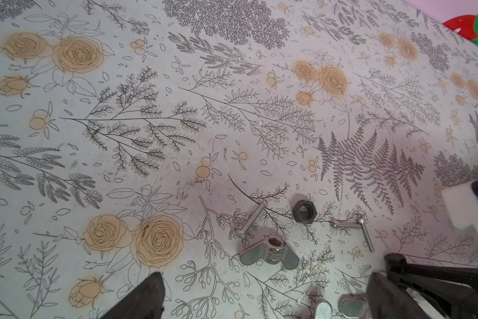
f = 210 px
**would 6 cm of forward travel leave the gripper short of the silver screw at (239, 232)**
Yes

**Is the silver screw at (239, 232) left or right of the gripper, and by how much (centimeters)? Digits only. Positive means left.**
+2.7

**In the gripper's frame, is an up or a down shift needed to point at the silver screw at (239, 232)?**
down

